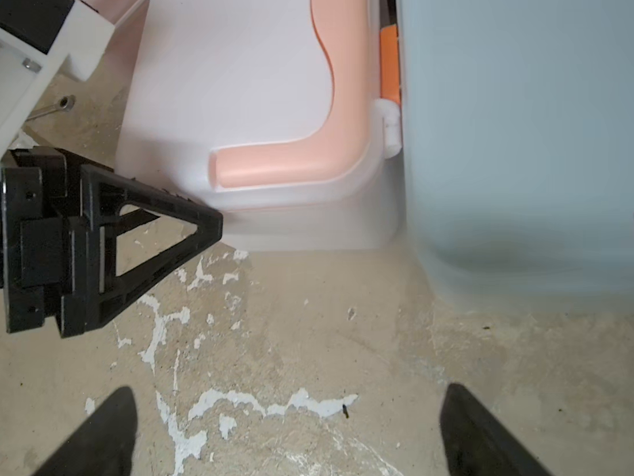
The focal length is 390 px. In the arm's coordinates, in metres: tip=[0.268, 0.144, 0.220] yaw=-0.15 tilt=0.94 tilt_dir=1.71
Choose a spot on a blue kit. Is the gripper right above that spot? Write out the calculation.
Blue kit: at (574, 83)
Going straight down, the gripper lands at: (393, 389)
Offset right in the image ≈ 0.098 m
Offset up in the image ≈ 0.104 m
Image right, in the arm's axes = (cos(yaw), sin(yaw)) = (cos(-0.15), sin(-0.15)) = (0.989, -0.149)
Image up, in the arm's axes = (-sin(yaw), cos(yaw)) = (0.149, 0.989)
Move = offset right × image right + offset up × image up = 0.098 × (0.989, -0.149) + 0.104 × (0.149, 0.989) = (0.112, 0.088) m
New position = tip + move = (0.268, 0.144) + (0.112, 0.088) = (0.380, 0.232) m
Length of the move = √(0.112² + 0.088²) = 0.142 m
Lined up (within 0.02 m)? 0.142 ≥ 0.02, so no
